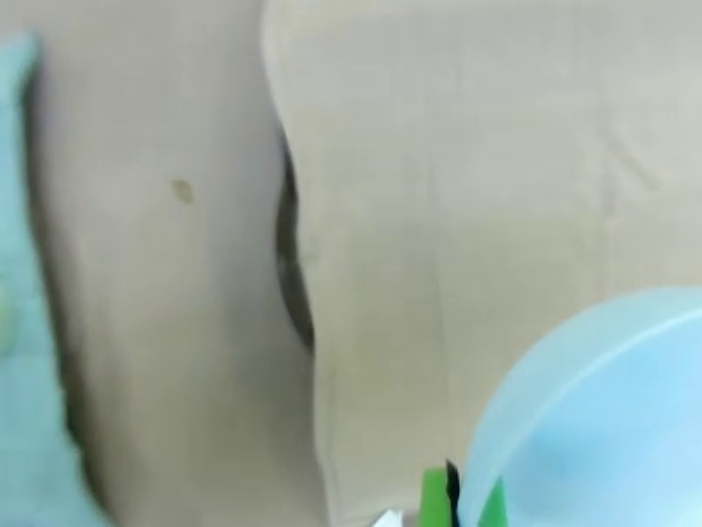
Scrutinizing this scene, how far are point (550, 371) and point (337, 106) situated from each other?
0.269 m

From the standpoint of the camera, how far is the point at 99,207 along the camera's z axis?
14.66 inches

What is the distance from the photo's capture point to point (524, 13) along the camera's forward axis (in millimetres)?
354

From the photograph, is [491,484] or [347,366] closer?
[491,484]

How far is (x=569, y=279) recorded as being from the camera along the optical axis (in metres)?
0.352

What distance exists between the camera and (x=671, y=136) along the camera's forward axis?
0.339 meters

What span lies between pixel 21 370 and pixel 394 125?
0.931 ft

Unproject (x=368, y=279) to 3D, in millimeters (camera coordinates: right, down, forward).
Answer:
(10, 10, 373)

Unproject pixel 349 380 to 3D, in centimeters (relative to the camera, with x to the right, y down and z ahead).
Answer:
(-0.2, 7.1, 38.0)

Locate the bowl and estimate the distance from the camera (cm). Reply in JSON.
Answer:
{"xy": [666, 439], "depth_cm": 14.9}

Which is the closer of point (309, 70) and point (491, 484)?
point (491, 484)

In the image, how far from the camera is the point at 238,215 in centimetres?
37.7

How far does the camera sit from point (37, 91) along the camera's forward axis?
0.361 meters

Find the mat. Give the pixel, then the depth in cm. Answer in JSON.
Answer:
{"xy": [571, 160], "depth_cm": 34.9}

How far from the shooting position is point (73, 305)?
1.239 ft

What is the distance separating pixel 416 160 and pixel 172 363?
0.645 feet

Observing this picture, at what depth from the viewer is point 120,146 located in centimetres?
36.9

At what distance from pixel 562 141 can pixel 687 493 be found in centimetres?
24.2
